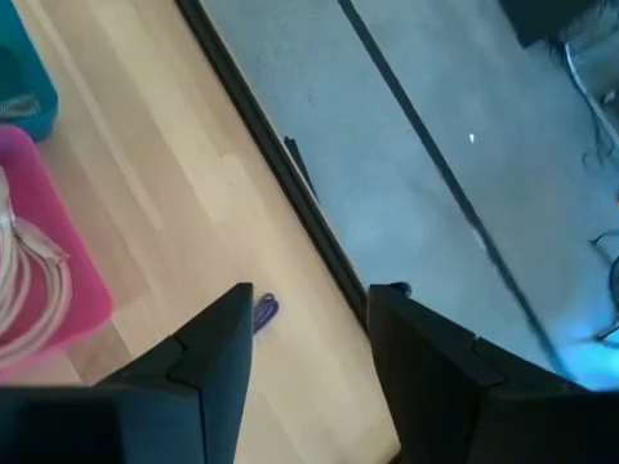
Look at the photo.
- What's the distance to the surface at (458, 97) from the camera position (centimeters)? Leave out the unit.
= 207
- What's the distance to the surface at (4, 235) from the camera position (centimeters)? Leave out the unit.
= 33
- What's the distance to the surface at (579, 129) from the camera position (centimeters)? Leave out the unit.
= 251
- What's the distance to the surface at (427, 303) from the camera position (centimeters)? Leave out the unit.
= 170
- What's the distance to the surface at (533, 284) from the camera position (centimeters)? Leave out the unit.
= 202
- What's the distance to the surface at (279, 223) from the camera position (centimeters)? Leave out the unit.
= 50
